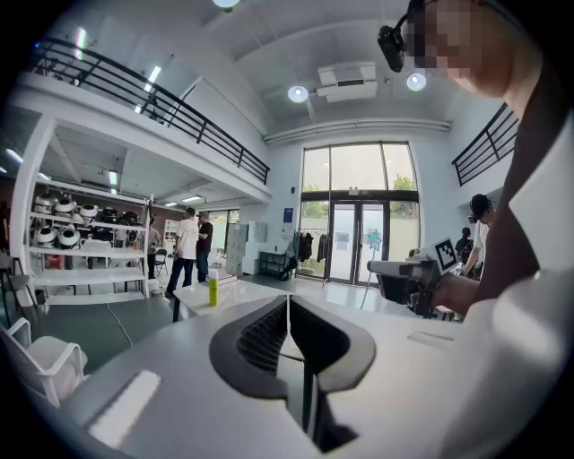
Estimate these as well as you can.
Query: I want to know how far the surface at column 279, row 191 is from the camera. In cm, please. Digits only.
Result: 426.3
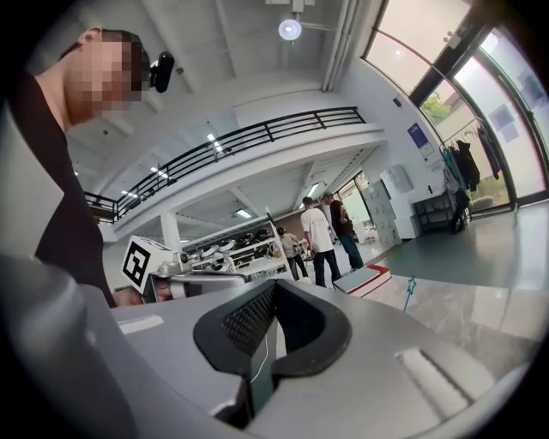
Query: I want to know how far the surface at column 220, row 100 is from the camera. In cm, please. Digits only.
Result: 278.5
